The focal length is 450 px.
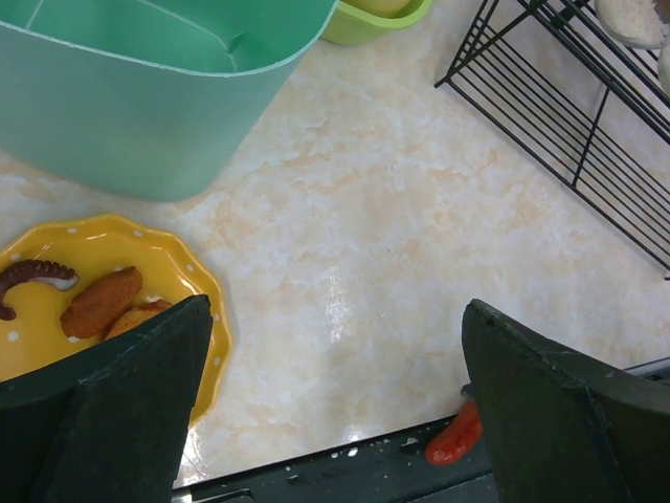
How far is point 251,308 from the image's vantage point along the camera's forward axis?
40.6cm

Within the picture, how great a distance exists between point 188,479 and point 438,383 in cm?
25.3

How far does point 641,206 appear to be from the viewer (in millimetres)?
612

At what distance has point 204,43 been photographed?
1.365 ft

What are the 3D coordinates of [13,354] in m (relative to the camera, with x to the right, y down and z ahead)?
(-0.234, 0.075, 0.324)

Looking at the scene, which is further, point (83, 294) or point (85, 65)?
point (83, 294)

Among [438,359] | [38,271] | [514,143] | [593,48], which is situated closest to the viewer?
[38,271]

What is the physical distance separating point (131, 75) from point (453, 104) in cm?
43.6

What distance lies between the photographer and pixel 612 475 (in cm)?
6.7

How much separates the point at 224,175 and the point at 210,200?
0.03 meters

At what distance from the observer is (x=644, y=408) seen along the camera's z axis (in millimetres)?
63

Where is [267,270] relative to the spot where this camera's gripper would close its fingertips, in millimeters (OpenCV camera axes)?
(-61, -2, 266)

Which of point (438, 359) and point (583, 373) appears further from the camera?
point (438, 359)

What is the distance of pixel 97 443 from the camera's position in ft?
0.27

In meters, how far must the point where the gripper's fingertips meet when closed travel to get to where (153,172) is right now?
0.19

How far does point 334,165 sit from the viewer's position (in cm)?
45.3

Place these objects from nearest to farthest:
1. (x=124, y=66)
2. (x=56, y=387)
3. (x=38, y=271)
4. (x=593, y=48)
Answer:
(x=56, y=387) < (x=124, y=66) < (x=38, y=271) < (x=593, y=48)

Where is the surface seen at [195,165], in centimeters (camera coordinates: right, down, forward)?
(-8.6, -5.3, 27.7)

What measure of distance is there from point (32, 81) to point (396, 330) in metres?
0.37

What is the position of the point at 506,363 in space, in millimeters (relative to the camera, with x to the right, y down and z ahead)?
(41, 27, 109)

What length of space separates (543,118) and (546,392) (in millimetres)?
561

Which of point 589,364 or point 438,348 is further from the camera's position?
point 438,348

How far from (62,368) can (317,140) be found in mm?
387

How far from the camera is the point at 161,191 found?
34.0cm

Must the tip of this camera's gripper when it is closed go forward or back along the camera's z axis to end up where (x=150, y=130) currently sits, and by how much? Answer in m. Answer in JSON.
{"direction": "forward", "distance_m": 0.057}

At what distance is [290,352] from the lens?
0.41 meters

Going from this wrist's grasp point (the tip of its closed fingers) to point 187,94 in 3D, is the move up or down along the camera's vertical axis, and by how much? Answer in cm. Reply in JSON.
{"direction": "up", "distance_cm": 7.7}
